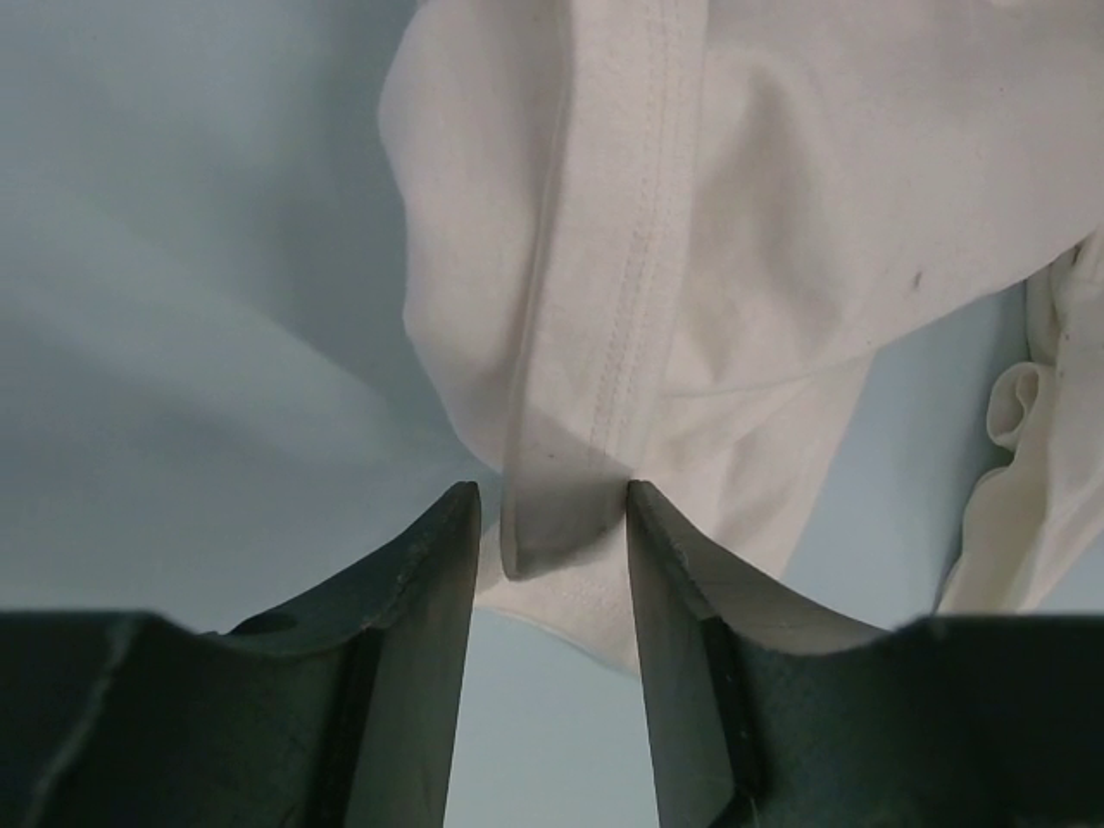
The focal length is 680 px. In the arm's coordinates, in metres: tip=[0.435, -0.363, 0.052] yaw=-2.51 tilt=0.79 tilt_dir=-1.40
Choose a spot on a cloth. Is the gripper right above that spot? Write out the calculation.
Cloth: pixel (683, 206)
Going straight down, the gripper lands at: (549, 499)
Error right in the image ≈ 0.014 m
Error up in the image ≈ 0.059 m
Image right, in the arm's axes = (cos(yaw), sin(yaw)) = (cos(-2.51), sin(-2.51)) = (-0.807, -0.590)
Image up, in the arm's axes = (-sin(yaw), cos(yaw)) = (0.590, -0.807)
Move = error right * image right + error up * image up = 0.014 * (-0.807, -0.590) + 0.059 * (0.590, -0.807) = (0.024, -0.056) m
Target = tip + move = (0.435, -0.363) + (0.024, -0.056) = (0.459, -0.419) m
Length of the move = sqrt(0.024^2 + (-0.056)^2) = 0.061 m
Lined up (within 0.02 m)? 0.061 >= 0.02, so no
